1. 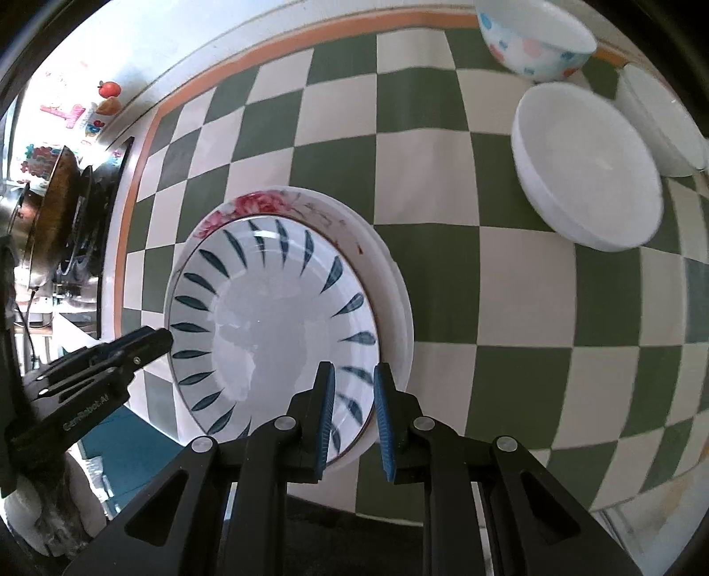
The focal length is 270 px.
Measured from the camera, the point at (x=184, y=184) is 10.2 in away.
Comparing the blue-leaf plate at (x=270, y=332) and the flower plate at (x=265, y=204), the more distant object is the blue-leaf plate.
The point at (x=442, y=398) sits 6.9 in from the camera.
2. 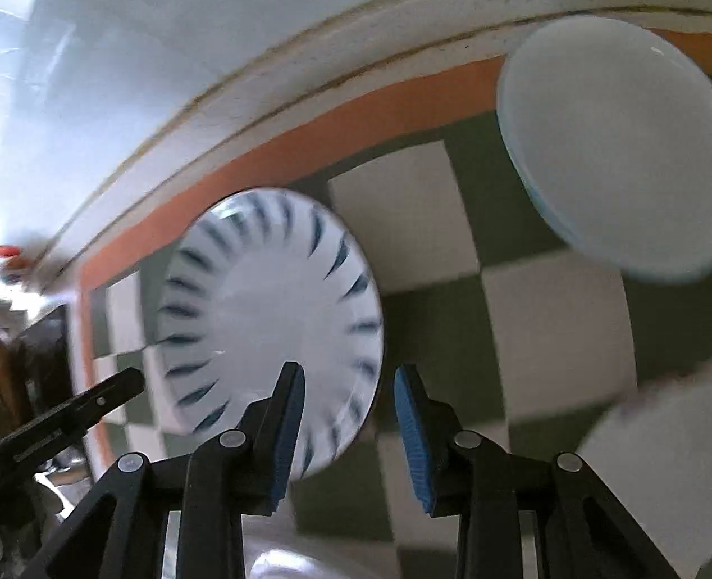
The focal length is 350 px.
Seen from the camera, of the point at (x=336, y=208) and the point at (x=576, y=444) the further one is the point at (x=336, y=208).
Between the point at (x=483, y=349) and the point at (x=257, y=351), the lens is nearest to the point at (x=483, y=349).
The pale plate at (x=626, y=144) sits 5.5 in from the camera.
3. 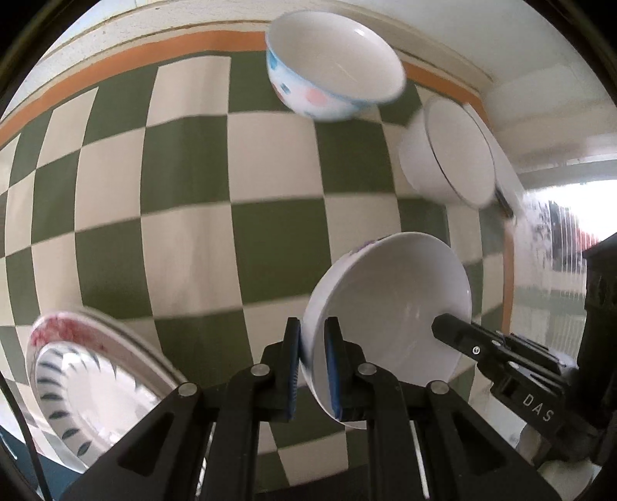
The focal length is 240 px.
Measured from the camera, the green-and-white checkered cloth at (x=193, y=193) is 6.4 in away.
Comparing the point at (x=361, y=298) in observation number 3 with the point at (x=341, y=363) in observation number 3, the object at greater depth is the point at (x=361, y=298) in observation number 3.
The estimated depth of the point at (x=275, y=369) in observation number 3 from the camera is 3.1 in.
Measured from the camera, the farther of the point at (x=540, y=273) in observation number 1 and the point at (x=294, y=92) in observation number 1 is the point at (x=294, y=92) in observation number 1.
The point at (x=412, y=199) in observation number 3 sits 8.9 in from the camera.
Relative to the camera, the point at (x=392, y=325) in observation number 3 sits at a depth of 5.7 in.
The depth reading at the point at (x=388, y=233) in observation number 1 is 7.4 in.
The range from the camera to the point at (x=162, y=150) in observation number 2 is 9.6 in.
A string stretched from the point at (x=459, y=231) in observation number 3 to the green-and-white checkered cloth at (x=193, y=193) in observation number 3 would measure 11.2 in.
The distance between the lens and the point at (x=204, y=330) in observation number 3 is 6.5 in.
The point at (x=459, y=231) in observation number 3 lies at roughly 9.8 in from the camera.
